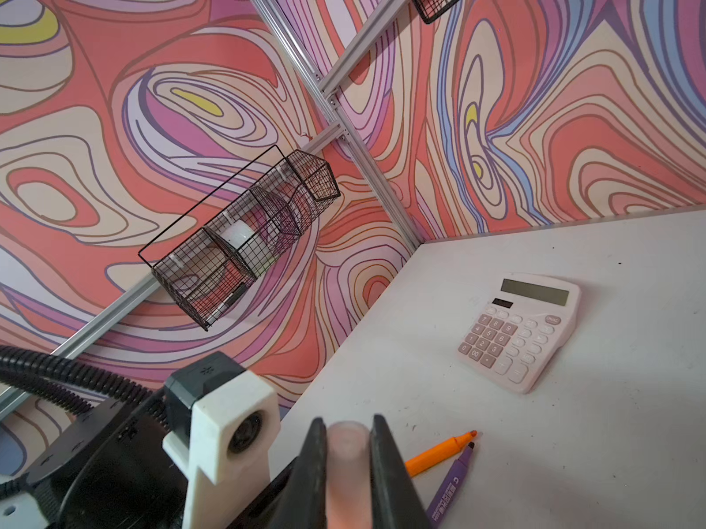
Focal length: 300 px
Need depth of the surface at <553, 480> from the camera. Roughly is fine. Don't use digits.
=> two hundred eighty millimetres
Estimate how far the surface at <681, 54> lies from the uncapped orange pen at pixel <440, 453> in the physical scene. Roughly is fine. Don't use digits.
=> five hundred nineteen millimetres
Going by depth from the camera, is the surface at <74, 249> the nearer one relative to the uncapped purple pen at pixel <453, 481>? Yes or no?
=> no
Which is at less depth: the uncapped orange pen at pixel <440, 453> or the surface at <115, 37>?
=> the uncapped orange pen at pixel <440, 453>
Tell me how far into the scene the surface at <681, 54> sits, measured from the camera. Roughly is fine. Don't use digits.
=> three hundred fifty-seven millimetres
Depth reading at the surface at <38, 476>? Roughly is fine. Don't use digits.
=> one hundred sixty-two millimetres
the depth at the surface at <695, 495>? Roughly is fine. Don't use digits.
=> two hundred twenty-seven millimetres
